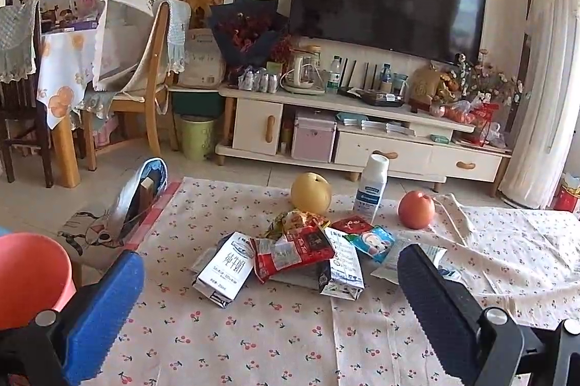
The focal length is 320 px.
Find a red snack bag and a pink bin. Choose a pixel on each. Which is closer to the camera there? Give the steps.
Red snack bag: at (301, 247), depth ≈ 44.3 cm
Pink bin: at (315, 127), depth ≈ 158.8 cm
Comparison: 44.3 < 158.8
Closer to the camera: red snack bag
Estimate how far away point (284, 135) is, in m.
1.70
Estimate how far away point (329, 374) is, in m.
0.29
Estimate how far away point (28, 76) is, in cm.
105.1
